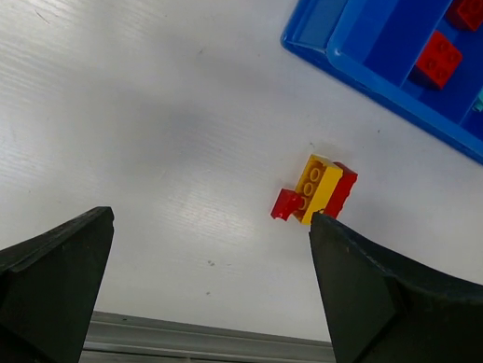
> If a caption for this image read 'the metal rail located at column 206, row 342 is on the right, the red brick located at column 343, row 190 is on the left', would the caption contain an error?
yes
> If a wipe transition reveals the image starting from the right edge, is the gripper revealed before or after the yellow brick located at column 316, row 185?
after
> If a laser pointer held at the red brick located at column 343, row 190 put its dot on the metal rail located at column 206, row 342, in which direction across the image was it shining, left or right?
left
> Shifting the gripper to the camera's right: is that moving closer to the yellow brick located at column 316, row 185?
yes
